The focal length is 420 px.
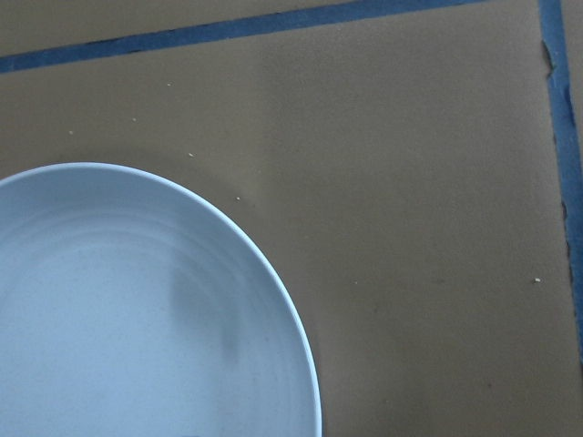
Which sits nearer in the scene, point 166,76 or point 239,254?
point 239,254

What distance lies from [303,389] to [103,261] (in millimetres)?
121

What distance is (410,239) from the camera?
8.01 inches

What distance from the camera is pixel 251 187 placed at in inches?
8.53

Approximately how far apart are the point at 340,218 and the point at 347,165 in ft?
0.089

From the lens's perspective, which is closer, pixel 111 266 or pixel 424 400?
pixel 424 400

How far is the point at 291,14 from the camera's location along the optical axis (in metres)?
0.220

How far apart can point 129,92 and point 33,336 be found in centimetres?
14.0

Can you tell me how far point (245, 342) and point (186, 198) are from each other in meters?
0.074

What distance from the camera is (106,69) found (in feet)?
0.765

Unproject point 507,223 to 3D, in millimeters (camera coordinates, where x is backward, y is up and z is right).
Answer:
(-197, -3, 101)

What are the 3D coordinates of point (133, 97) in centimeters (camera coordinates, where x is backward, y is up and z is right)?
(-23.0, 6.5, -8.7)

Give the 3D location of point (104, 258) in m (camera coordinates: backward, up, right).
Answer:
(-0.219, -0.021, -0.098)

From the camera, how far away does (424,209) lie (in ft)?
0.667

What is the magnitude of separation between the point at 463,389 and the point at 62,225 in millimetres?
214

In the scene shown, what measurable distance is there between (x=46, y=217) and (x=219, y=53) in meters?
0.124

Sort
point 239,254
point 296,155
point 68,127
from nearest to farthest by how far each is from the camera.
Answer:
point 239,254, point 296,155, point 68,127

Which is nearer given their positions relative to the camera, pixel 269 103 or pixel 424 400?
pixel 424 400

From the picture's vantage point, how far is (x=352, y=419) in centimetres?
20.2

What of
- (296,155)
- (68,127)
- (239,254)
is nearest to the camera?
(239,254)

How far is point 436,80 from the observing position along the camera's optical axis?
8.13 inches

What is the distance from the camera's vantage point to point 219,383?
0.205m

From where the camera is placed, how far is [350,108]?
0.695ft
